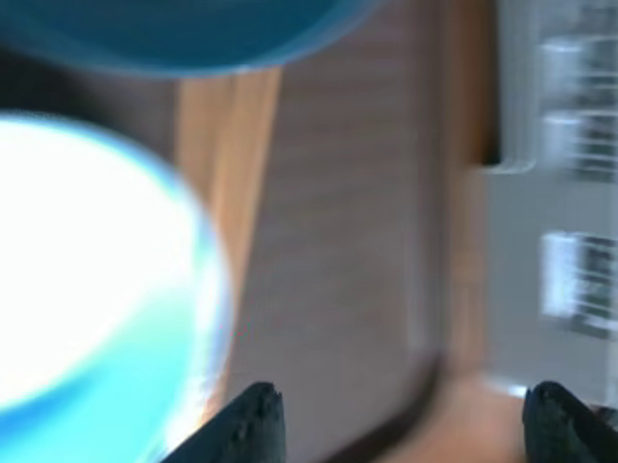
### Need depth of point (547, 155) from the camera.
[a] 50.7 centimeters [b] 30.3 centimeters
[b] 30.3 centimeters

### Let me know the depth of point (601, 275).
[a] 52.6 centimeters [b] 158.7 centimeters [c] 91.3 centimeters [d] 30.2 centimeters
[d] 30.2 centimeters

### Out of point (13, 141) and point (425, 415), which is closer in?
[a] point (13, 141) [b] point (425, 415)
[a] point (13, 141)

